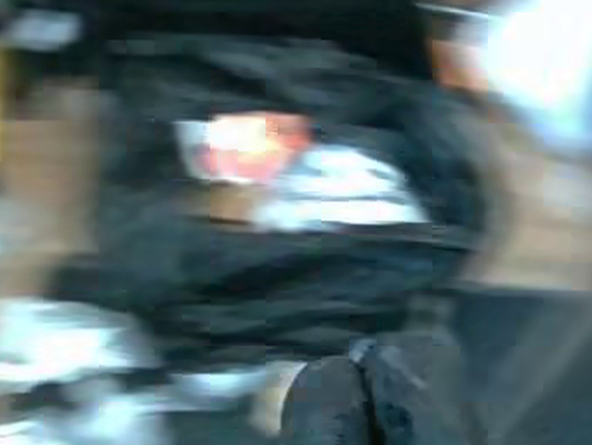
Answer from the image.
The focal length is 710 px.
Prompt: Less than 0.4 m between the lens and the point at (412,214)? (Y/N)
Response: N

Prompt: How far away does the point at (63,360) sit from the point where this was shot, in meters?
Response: 0.826 m

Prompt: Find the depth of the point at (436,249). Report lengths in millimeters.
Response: 785 mm

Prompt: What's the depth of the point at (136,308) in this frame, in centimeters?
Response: 72.2 cm

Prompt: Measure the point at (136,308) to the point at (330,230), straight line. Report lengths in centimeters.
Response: 23.0 cm

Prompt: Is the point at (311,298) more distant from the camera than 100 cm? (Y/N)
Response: N

